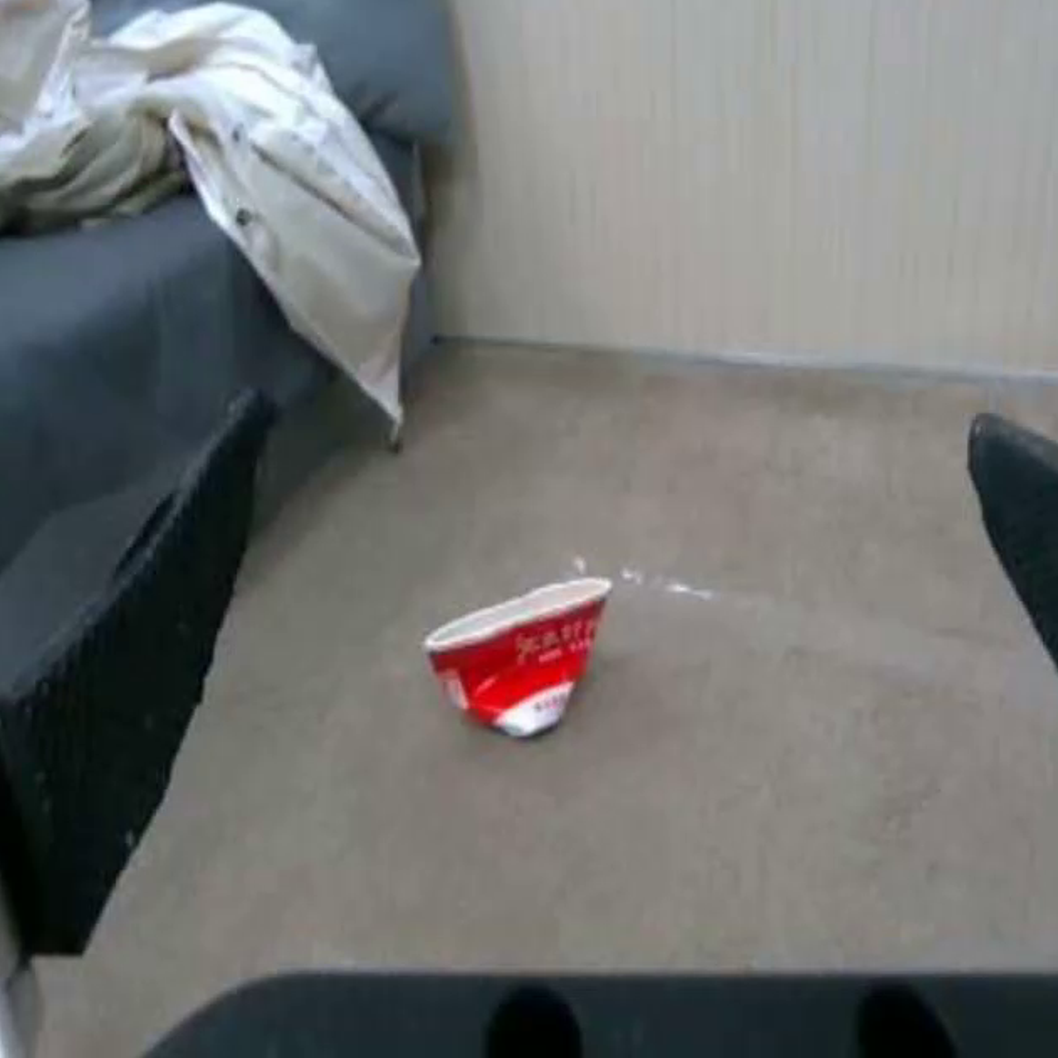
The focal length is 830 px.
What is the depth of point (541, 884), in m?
0.584
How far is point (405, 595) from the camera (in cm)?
85.6
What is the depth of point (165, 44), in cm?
100.1
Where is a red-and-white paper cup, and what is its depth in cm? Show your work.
Location: (511, 660)
Opposite edges: (445, 695), (593, 640)
Span in the image = √((593 - 445)² + (695 - 640)²) = 158 px
Real span ≈ 13.0 cm
Distance = focal length · real span / span in the image = 830 · 13.0 / 158 = 68.3 cm
